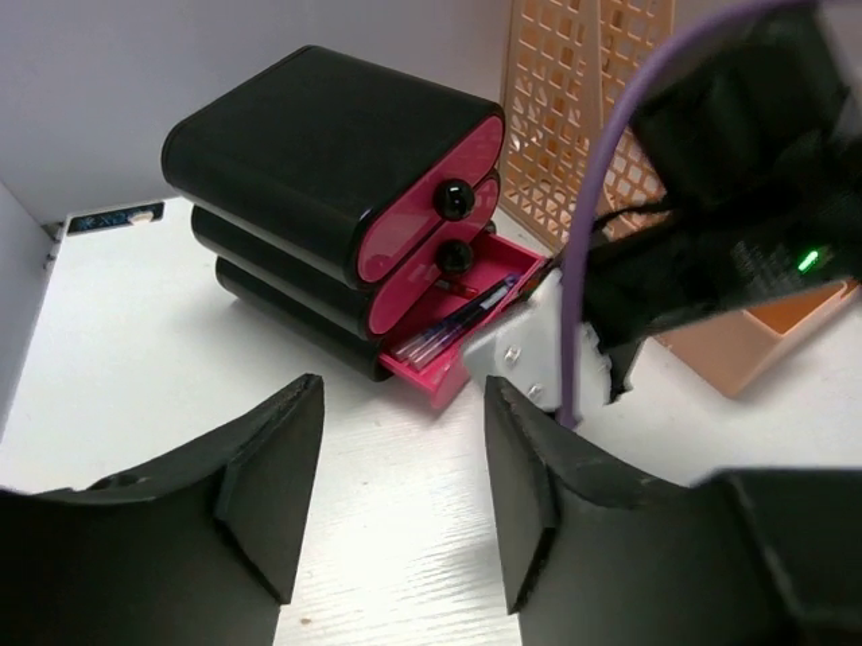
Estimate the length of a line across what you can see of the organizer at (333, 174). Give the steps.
True span ≈ 22.5 cm
Opposite edges: (281, 316), (427, 82)
Span in pixels = √((427 − 281)² + (316 − 82)²) = 276 px
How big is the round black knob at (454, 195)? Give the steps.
True span ≈ 2.9 cm
Opposite edges: (454, 179), (454, 221)
Span in pixels = 221 − 179 = 42 px
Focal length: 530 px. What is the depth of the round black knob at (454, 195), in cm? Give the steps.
Depth = focal length × true span / span in pixels = 530 × 2.9 / 42 = 36.6 cm
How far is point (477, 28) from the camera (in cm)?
57.4
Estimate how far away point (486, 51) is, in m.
0.60
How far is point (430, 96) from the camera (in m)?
0.40
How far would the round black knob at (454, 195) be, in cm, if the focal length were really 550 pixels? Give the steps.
Depth = focal length × true span / span in pixels = 550 × 2.9 / 42 = 38.0 cm
